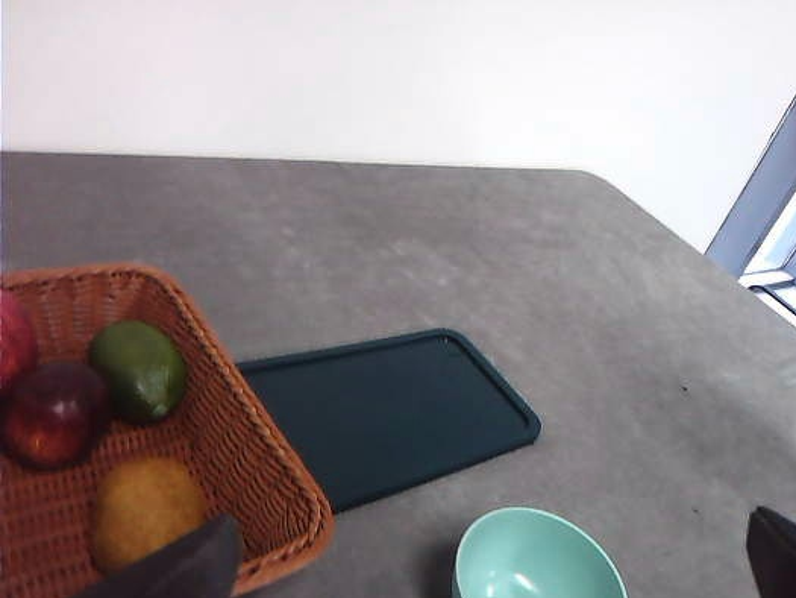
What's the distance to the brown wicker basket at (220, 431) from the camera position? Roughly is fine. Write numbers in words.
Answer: forty-seven centimetres
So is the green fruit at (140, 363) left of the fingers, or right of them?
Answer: left
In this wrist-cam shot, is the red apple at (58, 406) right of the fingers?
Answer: no
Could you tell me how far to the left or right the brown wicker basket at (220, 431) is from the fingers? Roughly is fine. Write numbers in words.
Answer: left by nineteen centimetres
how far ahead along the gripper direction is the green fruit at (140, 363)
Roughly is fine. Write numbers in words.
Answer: thirty-three centimetres
